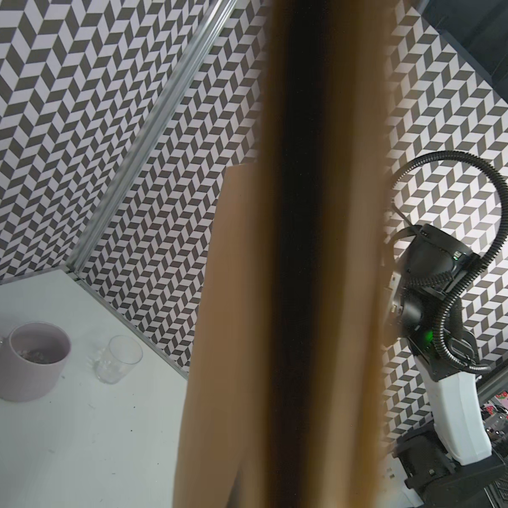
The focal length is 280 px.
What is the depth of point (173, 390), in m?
0.718
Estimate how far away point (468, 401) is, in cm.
34.6
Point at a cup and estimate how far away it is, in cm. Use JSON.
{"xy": [23, 371], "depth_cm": 44.9}
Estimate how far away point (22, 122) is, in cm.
43.1
